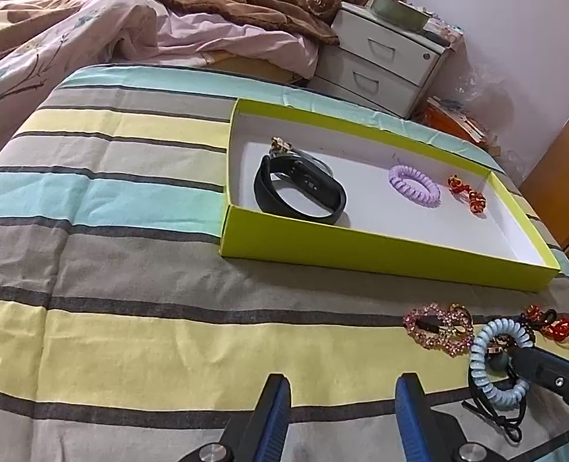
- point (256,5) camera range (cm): 115.2
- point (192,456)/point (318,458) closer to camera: point (192,456)
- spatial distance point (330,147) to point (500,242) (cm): 18.9
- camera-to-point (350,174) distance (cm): 30.4
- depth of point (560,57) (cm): 112.5
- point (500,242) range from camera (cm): 31.0
